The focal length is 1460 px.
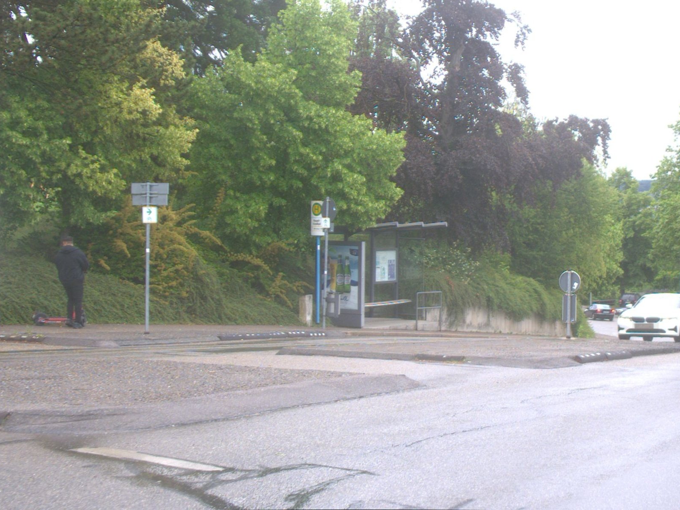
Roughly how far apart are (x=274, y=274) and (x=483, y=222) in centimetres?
1141

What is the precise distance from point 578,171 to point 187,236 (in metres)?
19.4

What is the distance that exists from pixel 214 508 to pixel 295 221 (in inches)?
1208

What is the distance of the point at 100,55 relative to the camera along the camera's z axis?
3048 cm

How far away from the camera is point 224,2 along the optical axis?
44.7 meters

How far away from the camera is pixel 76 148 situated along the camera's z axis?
99.7ft

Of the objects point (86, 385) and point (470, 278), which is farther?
point (470, 278)

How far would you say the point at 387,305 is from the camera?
42.6 m

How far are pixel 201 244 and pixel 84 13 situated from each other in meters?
5.84

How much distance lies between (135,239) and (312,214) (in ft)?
23.7

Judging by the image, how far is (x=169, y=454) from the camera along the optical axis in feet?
33.6

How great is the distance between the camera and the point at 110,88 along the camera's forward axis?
1242 inches

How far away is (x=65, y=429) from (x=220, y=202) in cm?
2743

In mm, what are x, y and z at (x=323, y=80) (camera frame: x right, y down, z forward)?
(-429, -4577, 38408)

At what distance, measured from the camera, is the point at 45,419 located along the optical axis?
1147 cm

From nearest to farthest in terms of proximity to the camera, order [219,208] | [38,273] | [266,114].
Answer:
[38,273], [266,114], [219,208]

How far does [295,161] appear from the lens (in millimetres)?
38619

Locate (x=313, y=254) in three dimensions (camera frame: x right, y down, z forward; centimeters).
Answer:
(-71, -1, 3963)

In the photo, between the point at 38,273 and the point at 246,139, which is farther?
the point at 246,139

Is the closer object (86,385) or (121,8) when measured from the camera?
(86,385)

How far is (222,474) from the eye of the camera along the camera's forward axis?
9293mm

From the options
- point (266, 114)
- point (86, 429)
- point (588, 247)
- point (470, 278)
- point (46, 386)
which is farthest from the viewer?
point (588, 247)

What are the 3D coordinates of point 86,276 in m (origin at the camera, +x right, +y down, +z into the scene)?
(-4.99, 0.43, 28.70)
